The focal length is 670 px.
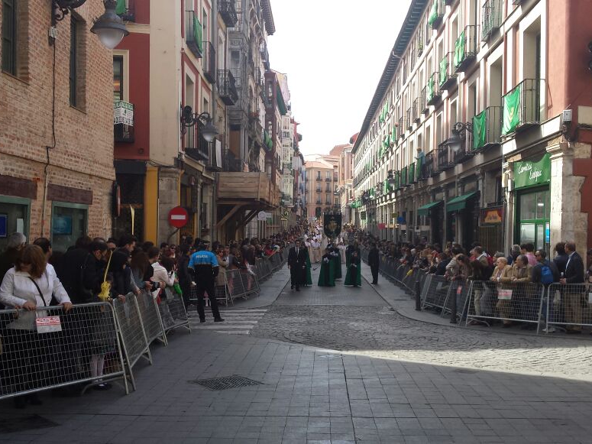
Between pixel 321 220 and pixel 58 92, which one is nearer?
pixel 58 92

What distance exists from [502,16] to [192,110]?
10.7 meters

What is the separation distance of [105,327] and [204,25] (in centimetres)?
2126

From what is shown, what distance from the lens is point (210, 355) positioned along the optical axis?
9.40 m

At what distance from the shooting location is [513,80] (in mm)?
19094

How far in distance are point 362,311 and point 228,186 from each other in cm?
1435

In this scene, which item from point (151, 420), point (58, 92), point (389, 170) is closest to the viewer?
point (151, 420)

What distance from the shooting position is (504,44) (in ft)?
65.6

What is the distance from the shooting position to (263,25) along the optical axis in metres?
48.9

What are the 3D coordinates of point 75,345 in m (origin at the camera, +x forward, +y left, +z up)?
(6.97, 2.27, -1.26)

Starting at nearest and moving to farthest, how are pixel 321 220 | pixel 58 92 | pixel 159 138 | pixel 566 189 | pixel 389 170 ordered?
pixel 58 92 < pixel 566 189 < pixel 159 138 < pixel 389 170 < pixel 321 220

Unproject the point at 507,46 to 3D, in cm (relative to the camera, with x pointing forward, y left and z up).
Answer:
(1963, -622, 516)

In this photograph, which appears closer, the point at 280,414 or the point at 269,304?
the point at 280,414

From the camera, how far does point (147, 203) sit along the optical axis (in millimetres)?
21271

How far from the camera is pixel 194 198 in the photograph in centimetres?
2503

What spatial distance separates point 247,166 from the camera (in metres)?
37.4

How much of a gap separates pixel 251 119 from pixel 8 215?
29.3 metres

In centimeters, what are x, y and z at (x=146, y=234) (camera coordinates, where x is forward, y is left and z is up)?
(2124, 470, -41)

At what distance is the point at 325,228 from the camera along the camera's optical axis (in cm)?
3466

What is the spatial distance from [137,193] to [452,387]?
15808 millimetres

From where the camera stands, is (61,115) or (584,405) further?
(61,115)

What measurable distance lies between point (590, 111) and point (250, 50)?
27734 millimetres

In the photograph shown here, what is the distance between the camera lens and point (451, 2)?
2737cm
